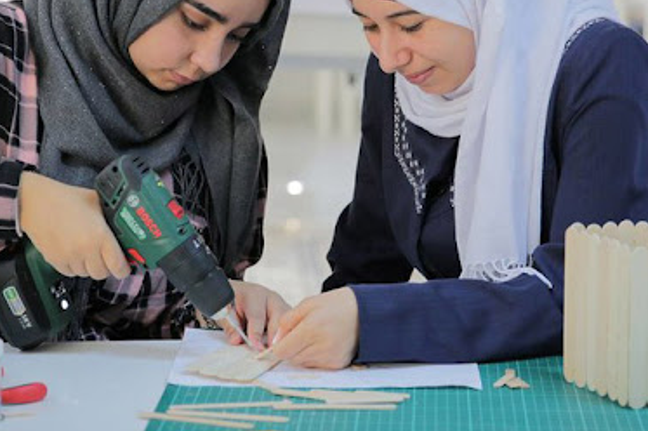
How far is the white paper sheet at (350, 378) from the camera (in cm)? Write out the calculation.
Edge pixels: (176, 356), (478, 366)
Real span ≈ 32.8 cm
Span in pixels = sqrt((478 - 176)^2 + (366 - 356)^2) = 302 px
Focal length ≈ 1440 px
Depth = focal length * real span / span in pixels = 1440 * 32.8 / 302 = 156.4 cm
